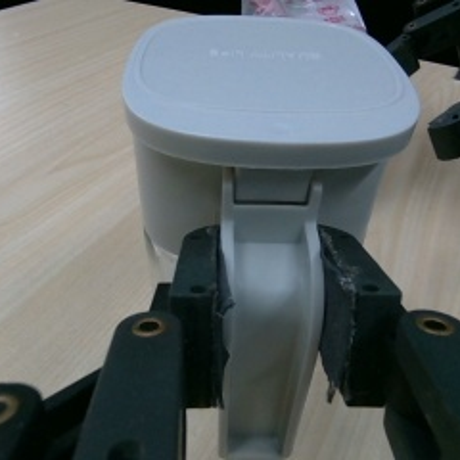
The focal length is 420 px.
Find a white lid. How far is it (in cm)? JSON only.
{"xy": [255, 91], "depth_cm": 8.9}
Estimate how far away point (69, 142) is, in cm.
29.1
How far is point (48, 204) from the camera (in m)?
0.239
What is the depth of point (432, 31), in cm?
23.5
